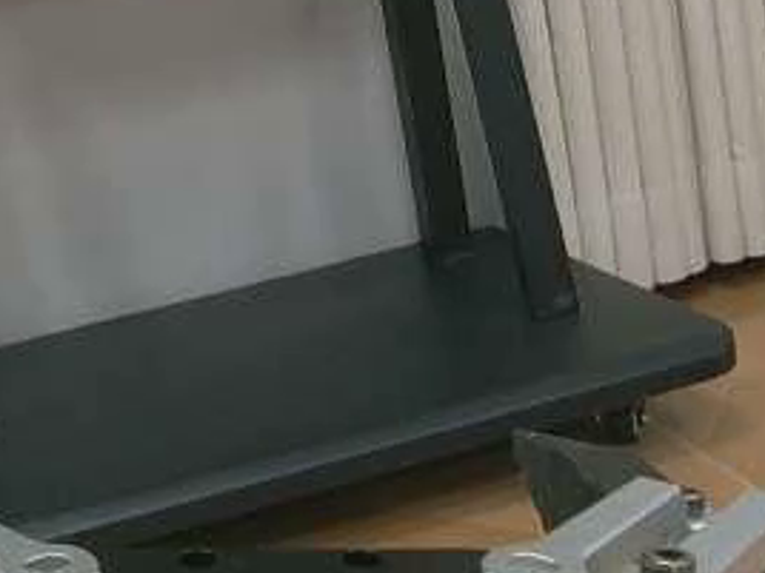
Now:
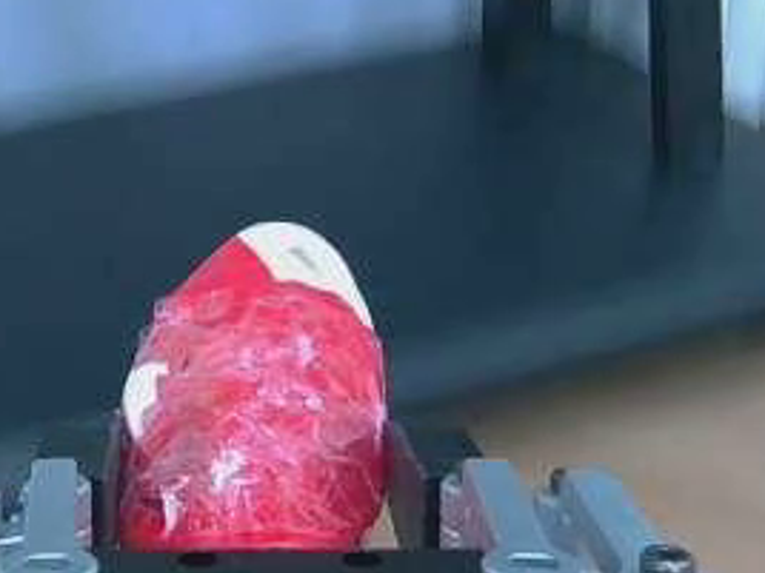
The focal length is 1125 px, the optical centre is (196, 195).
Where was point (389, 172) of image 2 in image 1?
[330, 335]
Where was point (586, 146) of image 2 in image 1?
[483, 304]
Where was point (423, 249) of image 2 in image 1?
[342, 379]
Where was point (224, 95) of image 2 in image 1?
[219, 298]
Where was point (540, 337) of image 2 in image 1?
[411, 424]
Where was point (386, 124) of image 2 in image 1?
[338, 305]
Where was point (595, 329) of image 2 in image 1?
[453, 416]
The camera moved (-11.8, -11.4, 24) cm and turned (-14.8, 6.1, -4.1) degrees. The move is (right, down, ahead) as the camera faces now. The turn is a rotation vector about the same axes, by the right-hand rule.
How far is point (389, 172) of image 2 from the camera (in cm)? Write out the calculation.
Match in image 1: (330, 335)
Lens distortion: small
Corrected for the turn = (330, 335) rotated by (14.8, -6.1, 4.1) degrees = (209, 48)
Disparity in x = 209 - 389 = -180 px
Pixels from centre = 209 - 196 = 13 px
Depth = (focal length × move right - pixels from centre × move ahead) / disparity = (1125 × (-11.8) - 13 × 24) / (-180) = (-13275 - 312) / (-180) = -13587 / (-180) = 75.5 cm
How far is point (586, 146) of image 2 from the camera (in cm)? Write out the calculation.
Match in image 1: (483, 304)
Lens distortion: small
Corrected for the turn = (483, 304) rotated by (14.8, -6.1, 4.1) degrees = (361, 28)
Disparity in x = 361 - 586 = -225 px
Pixels from centre = 361 - 196 = 165 px
Depth = (focal length × move right - pixels from centre × move ahead) / disparity = (1125 × (-11.8) - 165 × 24) / (-225) = (-13275 - 3960) / (-225) = -17235 / (-225) = 76.6 cm
